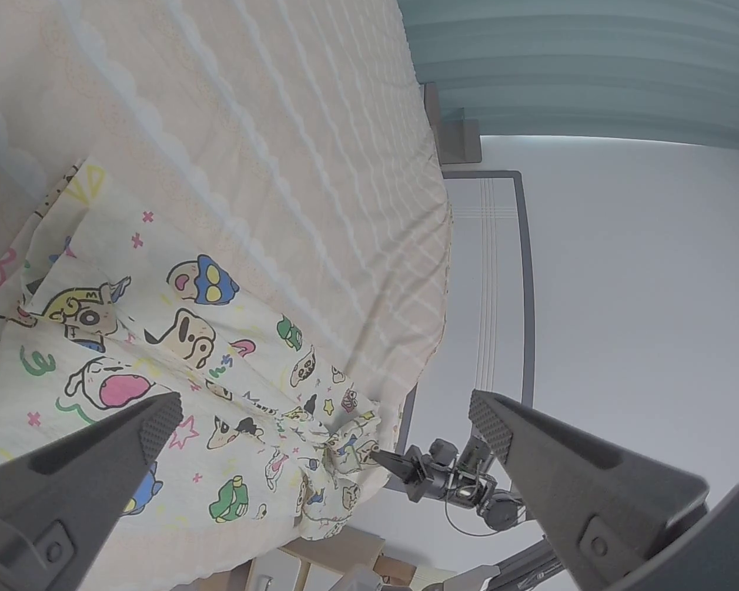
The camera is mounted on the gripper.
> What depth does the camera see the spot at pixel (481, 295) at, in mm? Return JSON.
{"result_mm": 1248}
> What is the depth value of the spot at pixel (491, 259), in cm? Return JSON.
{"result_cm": 129.8}
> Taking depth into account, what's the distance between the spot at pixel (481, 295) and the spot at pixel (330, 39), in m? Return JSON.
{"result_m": 1.105}
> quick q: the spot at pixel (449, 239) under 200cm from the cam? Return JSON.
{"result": true}
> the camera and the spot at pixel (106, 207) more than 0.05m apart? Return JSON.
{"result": true}
